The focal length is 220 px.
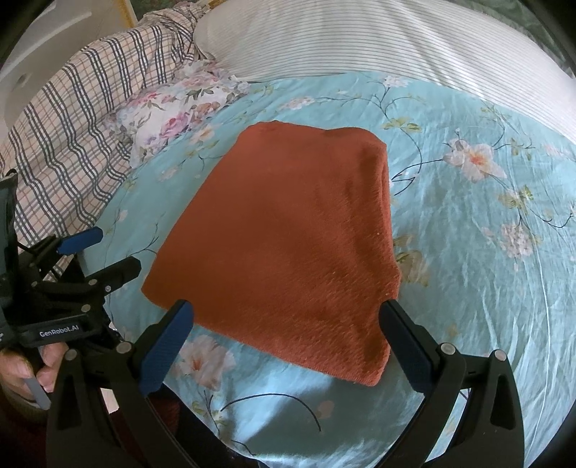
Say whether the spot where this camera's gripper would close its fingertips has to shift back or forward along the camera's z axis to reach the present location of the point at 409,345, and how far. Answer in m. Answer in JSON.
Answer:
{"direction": "back", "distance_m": 0.058}

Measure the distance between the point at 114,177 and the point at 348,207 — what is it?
2.049 feet

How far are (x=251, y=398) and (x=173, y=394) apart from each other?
0.287ft

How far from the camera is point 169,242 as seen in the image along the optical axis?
0.225m

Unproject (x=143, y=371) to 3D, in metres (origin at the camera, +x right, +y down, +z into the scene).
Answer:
(-0.049, 0.046, 0.054)

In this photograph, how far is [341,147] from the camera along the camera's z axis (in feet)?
0.806

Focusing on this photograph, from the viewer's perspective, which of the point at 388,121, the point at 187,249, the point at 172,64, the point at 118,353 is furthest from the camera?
the point at 172,64

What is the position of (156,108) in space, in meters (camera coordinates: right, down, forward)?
(-0.382, -0.381, 0.490)

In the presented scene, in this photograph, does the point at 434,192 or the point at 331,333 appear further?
the point at 434,192

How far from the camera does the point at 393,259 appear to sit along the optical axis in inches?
5.96

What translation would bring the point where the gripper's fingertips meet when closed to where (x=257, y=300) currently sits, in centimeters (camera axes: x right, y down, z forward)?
(-2.2, 1.1, 3.1)

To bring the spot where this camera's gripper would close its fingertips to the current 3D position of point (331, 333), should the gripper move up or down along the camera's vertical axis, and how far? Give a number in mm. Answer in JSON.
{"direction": "down", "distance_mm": 26}

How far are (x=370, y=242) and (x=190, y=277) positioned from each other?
0.158 m

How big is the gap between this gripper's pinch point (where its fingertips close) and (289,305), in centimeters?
2.6

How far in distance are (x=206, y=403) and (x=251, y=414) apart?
0.044m

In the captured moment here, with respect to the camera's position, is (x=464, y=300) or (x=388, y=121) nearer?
(x=464, y=300)

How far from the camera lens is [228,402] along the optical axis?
0.143 metres

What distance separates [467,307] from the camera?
12.2 centimetres

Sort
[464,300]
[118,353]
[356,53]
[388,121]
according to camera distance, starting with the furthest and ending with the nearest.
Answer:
[356,53] > [388,121] > [464,300] > [118,353]

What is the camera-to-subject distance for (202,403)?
0.481 feet

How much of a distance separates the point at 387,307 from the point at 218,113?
637 millimetres

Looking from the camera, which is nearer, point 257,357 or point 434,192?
point 257,357

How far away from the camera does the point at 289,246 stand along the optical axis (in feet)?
0.590

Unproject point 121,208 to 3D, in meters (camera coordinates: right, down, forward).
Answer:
(-0.369, -0.064, 0.395)

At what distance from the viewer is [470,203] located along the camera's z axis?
18.6 centimetres

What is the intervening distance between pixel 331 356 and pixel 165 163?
52.7cm

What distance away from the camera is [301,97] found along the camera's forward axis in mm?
445
